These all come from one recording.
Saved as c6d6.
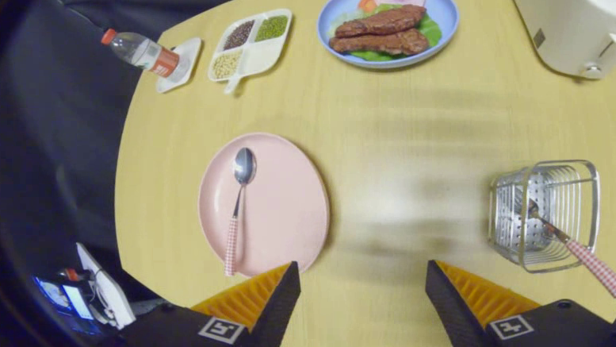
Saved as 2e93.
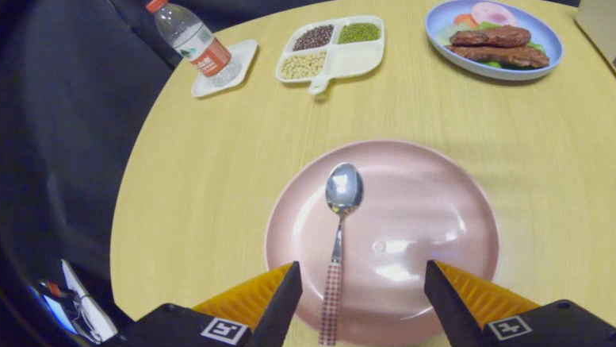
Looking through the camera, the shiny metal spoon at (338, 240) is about 22.2 cm away.
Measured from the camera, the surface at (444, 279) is 11.1 cm away.
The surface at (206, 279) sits 27.4 cm from the camera.
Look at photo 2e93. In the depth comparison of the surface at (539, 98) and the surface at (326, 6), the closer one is the surface at (539, 98).
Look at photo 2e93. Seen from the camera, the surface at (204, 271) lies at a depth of 28.1 cm.
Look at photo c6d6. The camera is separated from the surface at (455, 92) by 25.9 cm.
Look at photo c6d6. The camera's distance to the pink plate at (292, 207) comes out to 31.8 cm.
